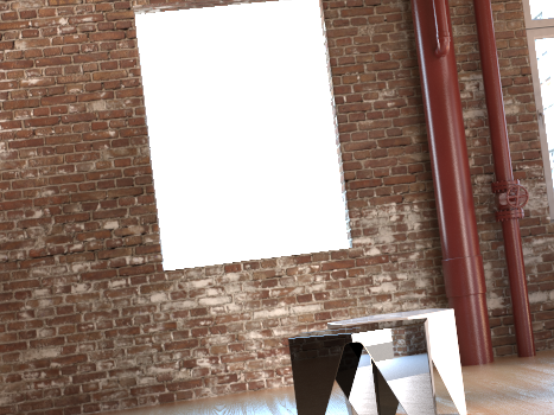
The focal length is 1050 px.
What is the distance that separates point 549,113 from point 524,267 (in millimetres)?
1181

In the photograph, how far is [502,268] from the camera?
284 inches

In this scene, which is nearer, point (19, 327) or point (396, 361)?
point (396, 361)

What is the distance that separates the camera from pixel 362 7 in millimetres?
7299

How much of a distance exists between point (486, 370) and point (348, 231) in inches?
57.4

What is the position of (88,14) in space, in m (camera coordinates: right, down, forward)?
(-1.27, -1.30, 7.19)

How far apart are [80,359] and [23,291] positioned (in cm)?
59

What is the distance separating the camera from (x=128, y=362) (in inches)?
276

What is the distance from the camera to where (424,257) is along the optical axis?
7185mm

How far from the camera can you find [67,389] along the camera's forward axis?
698 centimetres

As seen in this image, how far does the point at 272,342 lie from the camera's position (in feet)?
23.2

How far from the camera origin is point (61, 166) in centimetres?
710

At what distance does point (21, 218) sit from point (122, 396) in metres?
1.36

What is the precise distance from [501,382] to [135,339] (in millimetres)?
2544

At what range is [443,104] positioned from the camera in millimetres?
6953

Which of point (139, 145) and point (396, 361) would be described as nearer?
point (396, 361)

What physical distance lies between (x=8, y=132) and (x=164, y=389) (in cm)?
200

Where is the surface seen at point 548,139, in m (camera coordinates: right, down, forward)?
(1.94, -0.49, 7.39)

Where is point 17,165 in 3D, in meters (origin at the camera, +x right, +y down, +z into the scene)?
(-1.72, -0.28, 7.08)

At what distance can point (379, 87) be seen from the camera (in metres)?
7.25

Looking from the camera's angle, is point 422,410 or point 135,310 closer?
point 422,410
